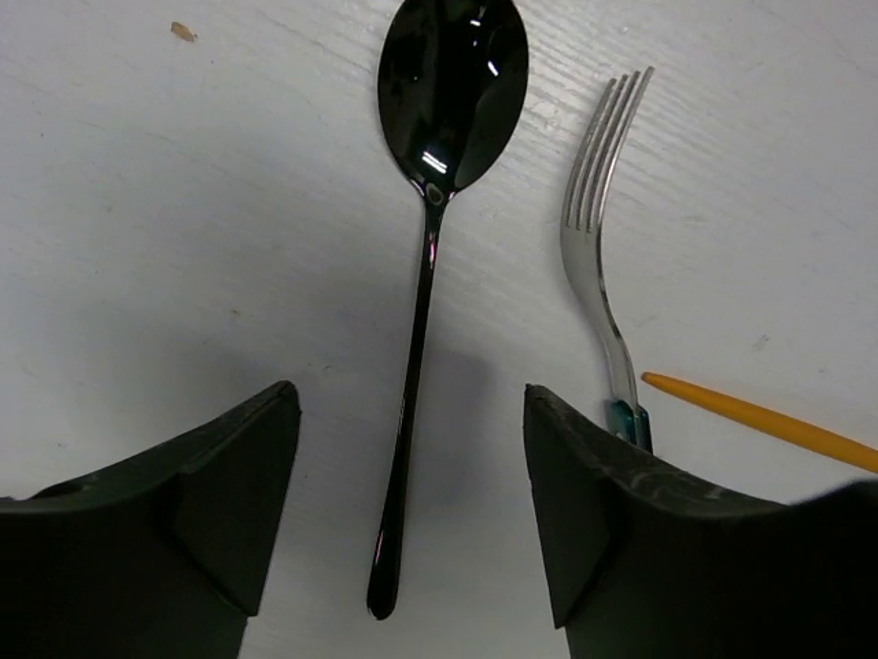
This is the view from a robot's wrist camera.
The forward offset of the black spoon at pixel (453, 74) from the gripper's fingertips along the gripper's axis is five centimetres.
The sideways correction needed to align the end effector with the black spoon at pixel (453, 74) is one centimetre right.
